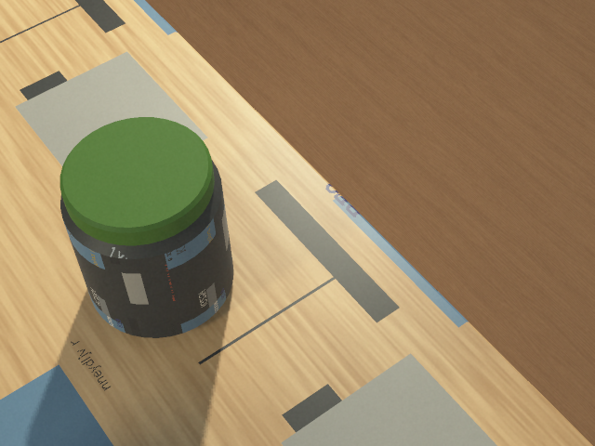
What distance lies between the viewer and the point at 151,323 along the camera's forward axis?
0.572 metres

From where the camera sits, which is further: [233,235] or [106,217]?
[233,235]

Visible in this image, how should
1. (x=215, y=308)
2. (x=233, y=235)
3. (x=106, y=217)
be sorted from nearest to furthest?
(x=106, y=217) < (x=215, y=308) < (x=233, y=235)

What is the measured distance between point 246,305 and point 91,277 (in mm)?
99

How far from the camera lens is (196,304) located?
571 millimetres

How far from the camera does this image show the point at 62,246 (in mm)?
635

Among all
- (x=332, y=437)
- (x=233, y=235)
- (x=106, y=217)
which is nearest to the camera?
(x=106, y=217)

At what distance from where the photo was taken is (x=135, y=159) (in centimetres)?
53.7

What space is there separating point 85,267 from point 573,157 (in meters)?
1.461

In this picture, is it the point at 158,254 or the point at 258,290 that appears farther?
the point at 258,290

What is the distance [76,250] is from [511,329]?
119.8 centimetres

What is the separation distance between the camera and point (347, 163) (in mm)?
1865

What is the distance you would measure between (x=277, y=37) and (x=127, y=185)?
5.265ft

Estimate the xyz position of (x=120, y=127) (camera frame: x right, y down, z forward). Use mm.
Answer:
(-99, -53, 552)

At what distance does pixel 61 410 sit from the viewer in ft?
1.850

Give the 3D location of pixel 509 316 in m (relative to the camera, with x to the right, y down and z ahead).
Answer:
(0.352, 0.155, 1.649)

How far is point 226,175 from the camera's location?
66.8 centimetres

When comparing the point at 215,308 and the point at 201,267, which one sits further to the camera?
the point at 215,308

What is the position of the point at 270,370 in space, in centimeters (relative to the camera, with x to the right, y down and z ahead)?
(-1.6, 8.6, 57.6)

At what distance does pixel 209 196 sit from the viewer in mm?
532

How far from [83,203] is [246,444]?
0.523ft

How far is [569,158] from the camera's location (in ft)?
6.092

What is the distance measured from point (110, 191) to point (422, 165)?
4.518ft
